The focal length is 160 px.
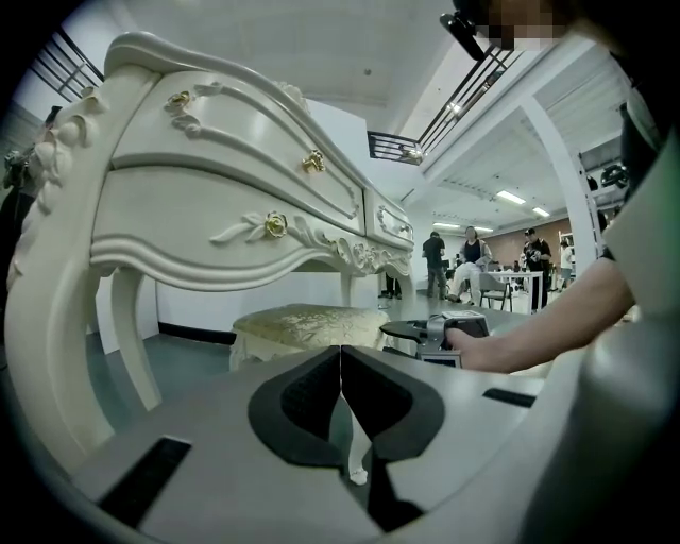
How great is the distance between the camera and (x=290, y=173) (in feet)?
0.529

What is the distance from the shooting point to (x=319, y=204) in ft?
0.726

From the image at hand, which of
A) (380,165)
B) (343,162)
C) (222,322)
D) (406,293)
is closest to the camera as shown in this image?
(343,162)

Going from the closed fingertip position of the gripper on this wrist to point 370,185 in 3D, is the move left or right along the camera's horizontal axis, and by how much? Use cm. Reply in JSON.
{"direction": "right", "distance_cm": 7.0}

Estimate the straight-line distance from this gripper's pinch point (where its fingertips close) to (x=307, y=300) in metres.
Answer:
1.039

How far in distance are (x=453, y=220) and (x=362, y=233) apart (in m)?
5.812

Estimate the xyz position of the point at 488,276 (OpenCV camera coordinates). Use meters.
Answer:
(2.235, 0.120, 1.896)

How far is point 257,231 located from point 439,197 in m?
4.808

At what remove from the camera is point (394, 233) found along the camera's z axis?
462mm

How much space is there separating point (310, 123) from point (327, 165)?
73 mm

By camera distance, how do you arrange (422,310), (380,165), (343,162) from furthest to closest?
(380,165) → (422,310) → (343,162)

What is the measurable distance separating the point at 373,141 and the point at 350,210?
13.036 ft

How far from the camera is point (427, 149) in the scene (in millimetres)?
2865

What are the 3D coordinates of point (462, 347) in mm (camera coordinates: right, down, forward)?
(177, 114, 183)

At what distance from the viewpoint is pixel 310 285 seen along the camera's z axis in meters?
1.108

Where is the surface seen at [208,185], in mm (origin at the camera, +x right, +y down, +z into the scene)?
(-103, -66, 98)

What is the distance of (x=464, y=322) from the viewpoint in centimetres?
21.2

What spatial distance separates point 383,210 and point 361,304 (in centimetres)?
77.6

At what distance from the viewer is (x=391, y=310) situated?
7.253 ft

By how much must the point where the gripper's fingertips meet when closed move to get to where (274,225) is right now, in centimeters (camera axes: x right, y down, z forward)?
(-6.9, -9.5, 3.5)

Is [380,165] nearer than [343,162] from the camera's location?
No

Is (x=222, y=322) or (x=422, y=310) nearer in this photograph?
(x=222, y=322)

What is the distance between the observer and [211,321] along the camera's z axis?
3.330 ft

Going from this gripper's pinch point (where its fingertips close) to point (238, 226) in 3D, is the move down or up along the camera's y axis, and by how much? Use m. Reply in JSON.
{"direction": "up", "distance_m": 0.089}

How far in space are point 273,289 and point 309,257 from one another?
98.0cm

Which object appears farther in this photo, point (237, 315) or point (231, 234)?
point (237, 315)

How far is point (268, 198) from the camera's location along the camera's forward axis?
14.7cm
